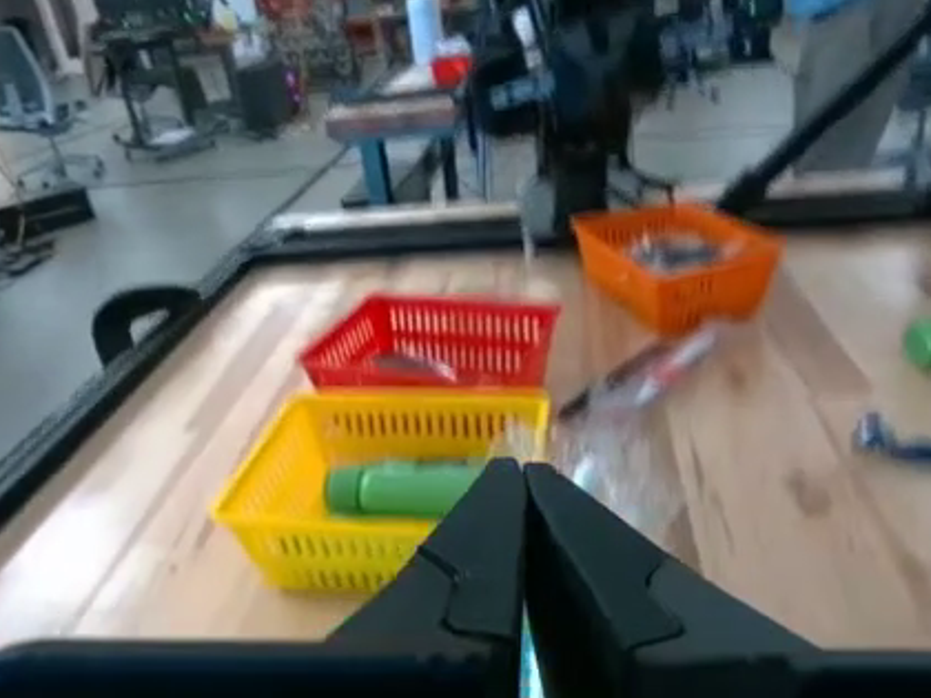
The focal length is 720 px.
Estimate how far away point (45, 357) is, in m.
2.79
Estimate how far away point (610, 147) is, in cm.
71.4
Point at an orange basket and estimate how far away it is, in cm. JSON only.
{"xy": [719, 289], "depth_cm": 57.0}
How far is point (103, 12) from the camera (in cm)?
417.8
